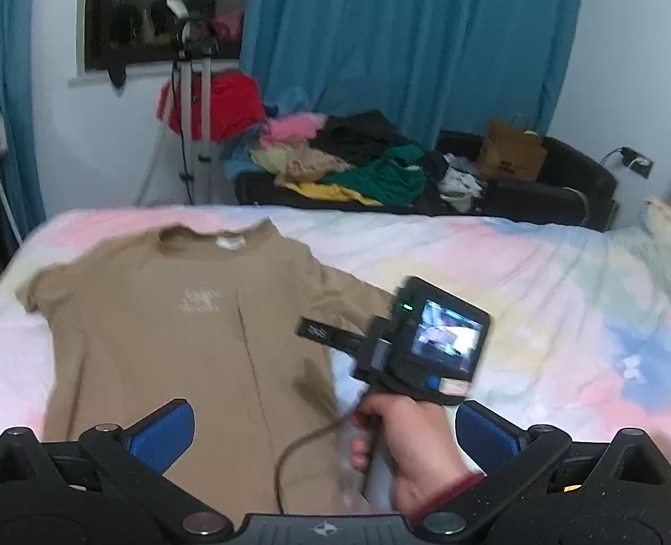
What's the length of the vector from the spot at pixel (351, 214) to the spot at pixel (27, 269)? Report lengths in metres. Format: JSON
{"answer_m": 0.712}
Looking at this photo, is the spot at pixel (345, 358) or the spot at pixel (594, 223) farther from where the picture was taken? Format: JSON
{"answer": "spot at pixel (594, 223)"}
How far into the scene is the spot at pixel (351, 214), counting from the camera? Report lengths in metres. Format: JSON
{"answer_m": 0.947}
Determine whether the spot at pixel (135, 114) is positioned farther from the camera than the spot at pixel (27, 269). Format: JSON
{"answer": true}
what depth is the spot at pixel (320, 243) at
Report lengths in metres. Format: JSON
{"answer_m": 0.828}
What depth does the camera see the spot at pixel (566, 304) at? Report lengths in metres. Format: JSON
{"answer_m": 0.778}
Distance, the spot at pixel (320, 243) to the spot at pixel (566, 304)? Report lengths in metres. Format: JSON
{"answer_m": 0.541}
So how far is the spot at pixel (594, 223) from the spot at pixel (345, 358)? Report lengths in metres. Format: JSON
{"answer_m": 1.470}
